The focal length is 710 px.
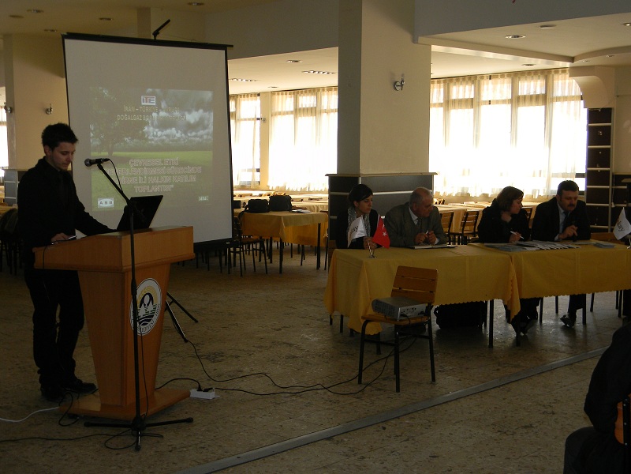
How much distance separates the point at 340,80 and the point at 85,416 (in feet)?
21.2

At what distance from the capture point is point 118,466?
345 cm

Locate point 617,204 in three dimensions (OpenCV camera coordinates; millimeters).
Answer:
(5375, -583, 12648)

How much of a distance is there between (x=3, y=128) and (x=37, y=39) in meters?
10.9

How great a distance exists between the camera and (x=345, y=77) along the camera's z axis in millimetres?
9414

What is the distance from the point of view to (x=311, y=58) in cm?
1195

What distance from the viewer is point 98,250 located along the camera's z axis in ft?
12.1

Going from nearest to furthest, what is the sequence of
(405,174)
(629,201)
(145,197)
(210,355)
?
(145,197)
(210,355)
(405,174)
(629,201)

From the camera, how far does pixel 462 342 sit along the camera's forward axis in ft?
19.6

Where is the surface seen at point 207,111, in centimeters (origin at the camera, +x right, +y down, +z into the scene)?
(-100, -116, 657)

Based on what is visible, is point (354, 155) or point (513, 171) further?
point (513, 171)

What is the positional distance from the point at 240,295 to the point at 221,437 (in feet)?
14.2

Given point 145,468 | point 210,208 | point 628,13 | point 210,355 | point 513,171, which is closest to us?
point 145,468

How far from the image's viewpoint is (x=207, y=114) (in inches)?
259

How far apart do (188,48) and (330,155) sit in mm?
10674

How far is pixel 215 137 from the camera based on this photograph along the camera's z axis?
21.7 feet

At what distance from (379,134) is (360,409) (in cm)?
590

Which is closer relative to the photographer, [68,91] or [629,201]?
[68,91]

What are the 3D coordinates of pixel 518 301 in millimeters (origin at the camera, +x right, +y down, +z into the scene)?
(1615, 511, 5645)

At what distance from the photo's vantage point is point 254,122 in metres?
18.7

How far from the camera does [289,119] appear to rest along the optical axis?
58.9ft

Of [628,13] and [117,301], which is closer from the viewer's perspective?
[117,301]

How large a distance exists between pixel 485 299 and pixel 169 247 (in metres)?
2.78
